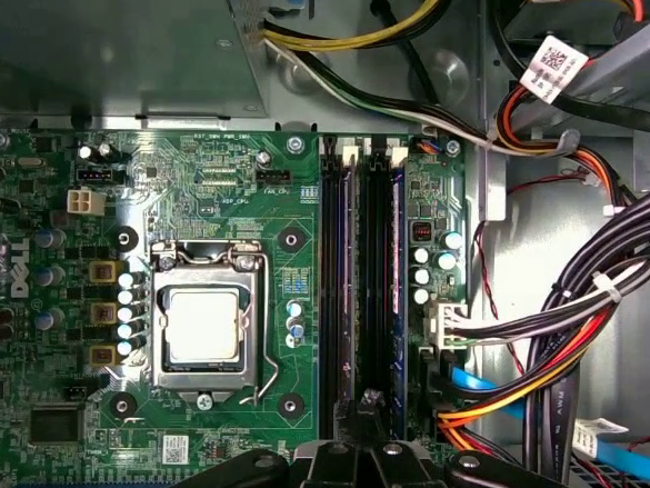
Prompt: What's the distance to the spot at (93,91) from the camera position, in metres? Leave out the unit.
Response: 0.179

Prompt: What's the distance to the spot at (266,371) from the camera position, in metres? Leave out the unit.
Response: 0.199

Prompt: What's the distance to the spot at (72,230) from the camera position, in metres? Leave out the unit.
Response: 0.198

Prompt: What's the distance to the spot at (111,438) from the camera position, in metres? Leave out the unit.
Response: 0.197

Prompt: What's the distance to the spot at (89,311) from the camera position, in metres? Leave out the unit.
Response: 0.197

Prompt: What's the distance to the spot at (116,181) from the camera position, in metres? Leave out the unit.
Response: 0.194

